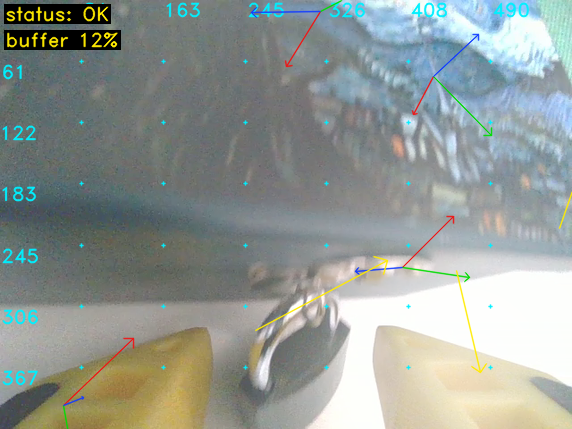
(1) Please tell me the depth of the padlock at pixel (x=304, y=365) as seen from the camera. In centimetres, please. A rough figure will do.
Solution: 8 centimetres
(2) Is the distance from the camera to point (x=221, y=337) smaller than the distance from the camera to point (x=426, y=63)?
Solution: No
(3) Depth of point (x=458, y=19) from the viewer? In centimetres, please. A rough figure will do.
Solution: 8 centimetres
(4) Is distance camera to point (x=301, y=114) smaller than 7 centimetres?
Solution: Yes
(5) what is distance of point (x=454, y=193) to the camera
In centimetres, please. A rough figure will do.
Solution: 6 centimetres
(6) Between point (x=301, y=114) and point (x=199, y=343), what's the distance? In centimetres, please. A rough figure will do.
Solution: 6 centimetres
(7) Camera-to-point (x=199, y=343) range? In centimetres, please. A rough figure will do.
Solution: 8 centimetres
